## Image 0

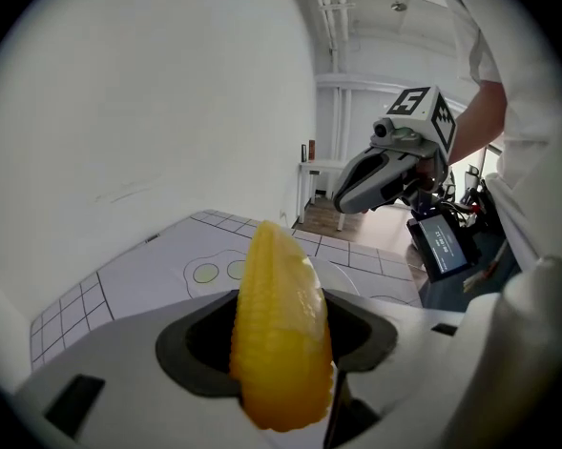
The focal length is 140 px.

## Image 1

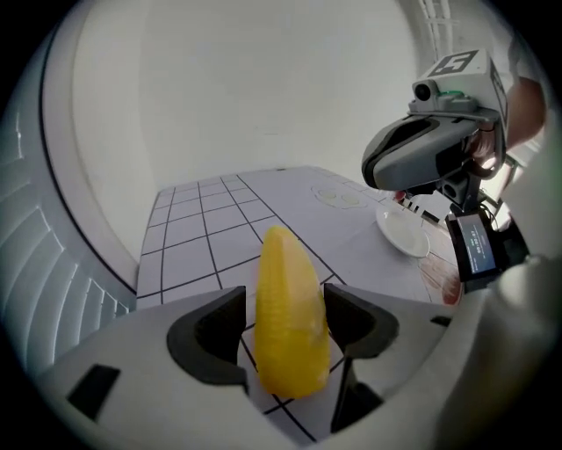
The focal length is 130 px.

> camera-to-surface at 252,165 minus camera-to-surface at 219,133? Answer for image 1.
About 10.6 centimetres further away.
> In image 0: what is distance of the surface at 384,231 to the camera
I'd say 158.7 centimetres.
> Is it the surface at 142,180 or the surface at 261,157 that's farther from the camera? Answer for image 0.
I'd go with the surface at 261,157.
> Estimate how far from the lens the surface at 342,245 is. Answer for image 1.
Roughly 18.4 centimetres.
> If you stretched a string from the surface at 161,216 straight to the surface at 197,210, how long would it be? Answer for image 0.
It's about 12.9 centimetres.
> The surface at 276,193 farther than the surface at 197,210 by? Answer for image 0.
56.2 centimetres behind.
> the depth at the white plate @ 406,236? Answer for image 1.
About 20.7 centimetres from the camera.
